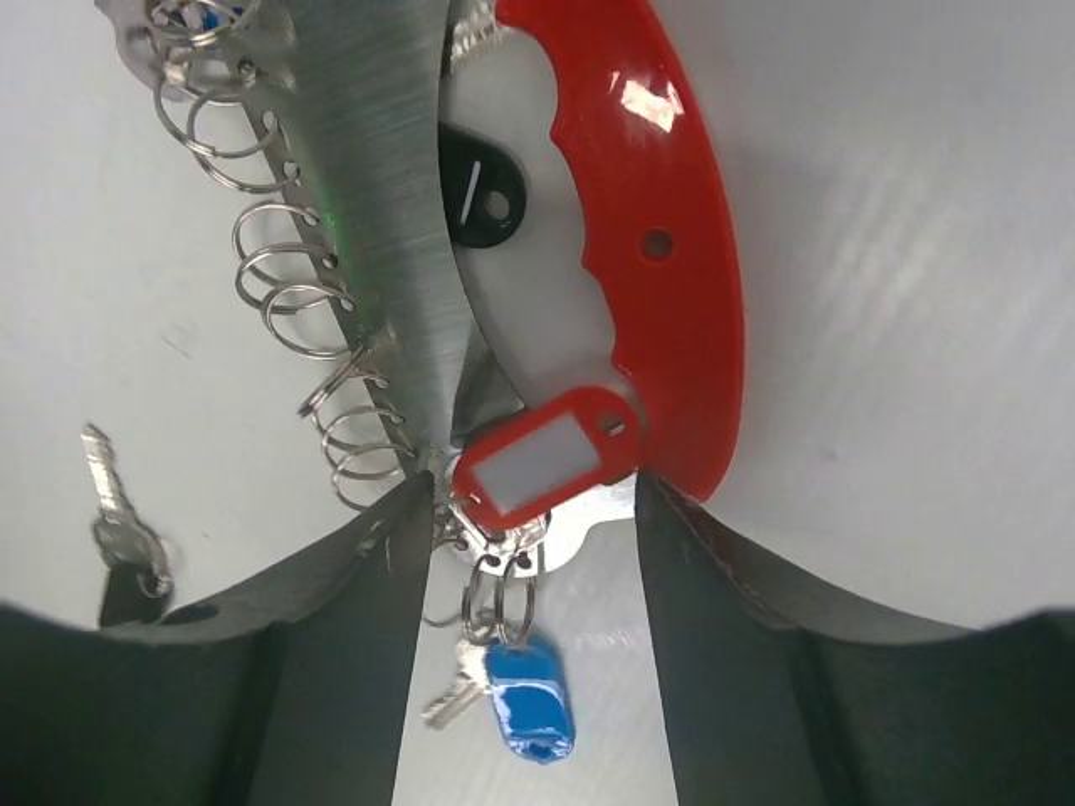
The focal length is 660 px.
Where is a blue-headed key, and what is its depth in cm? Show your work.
Pixel: (528, 687)
Edges: (495, 707), (566, 694)
Apparent span = √((566 − 495)² + (707 − 694)²) = 72 px
True span ≈ 2.1 cm
Distance from the camera = focal length × true span / apparent span = 660 × 2.1 / 72 = 19.2 cm
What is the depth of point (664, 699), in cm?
12.0
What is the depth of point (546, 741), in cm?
18.8
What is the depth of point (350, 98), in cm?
13.1
